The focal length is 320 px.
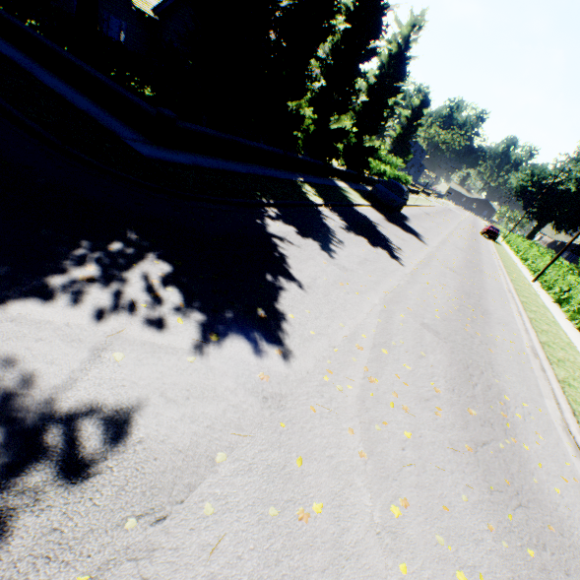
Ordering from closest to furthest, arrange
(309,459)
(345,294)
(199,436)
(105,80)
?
(199,436) → (309,459) → (345,294) → (105,80)

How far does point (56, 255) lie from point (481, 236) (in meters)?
44.5

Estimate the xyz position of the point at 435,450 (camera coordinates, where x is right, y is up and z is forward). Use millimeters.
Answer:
(1849, -2035, 3898)

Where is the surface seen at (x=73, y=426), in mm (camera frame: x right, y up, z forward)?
(-1653, -1050, 2430)

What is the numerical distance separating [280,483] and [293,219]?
7893 mm

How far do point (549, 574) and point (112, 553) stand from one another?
415 centimetres

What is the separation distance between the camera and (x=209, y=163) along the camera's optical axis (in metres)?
10.1

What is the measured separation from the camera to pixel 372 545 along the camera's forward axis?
2.62 metres

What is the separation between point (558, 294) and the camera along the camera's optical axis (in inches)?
760

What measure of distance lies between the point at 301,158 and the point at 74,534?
54.5 feet

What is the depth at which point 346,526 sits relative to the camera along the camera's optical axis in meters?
2.66

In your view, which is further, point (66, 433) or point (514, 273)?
point (514, 273)

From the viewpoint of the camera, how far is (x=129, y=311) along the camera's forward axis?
3.64 m

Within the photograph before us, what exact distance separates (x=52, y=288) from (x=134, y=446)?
206 cm

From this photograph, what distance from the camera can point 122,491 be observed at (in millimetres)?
2221

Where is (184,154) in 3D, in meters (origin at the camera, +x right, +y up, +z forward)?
(-3.20, 4.14, 9.80)

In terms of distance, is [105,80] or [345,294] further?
[105,80]

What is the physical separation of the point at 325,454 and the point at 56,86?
41.1 ft

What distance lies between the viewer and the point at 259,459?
2836 mm

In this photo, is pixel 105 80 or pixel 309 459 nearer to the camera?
pixel 309 459

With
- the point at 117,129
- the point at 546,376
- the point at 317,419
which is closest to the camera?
the point at 317,419

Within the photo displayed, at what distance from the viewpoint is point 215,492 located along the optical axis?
2.46 m

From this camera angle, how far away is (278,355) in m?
4.10
